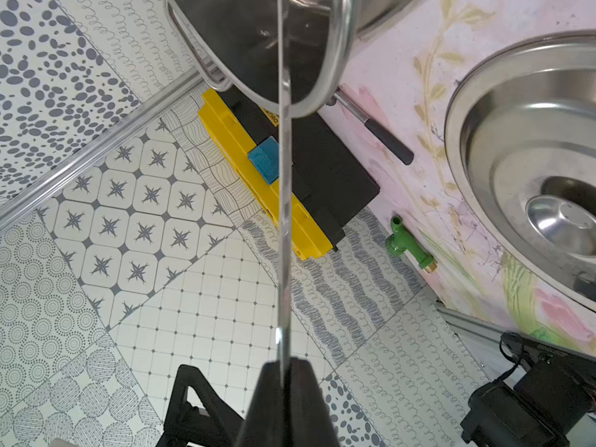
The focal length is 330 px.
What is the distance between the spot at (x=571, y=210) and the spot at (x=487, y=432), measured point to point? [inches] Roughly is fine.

I get 12 in.

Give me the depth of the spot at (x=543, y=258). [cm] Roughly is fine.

33 cm.

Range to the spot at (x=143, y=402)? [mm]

Estimated at 712 mm.

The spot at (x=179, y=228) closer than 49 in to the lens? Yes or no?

yes

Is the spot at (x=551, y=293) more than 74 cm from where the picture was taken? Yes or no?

no

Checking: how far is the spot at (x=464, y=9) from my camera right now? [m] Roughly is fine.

It's roughly 0.25 m from the lens.

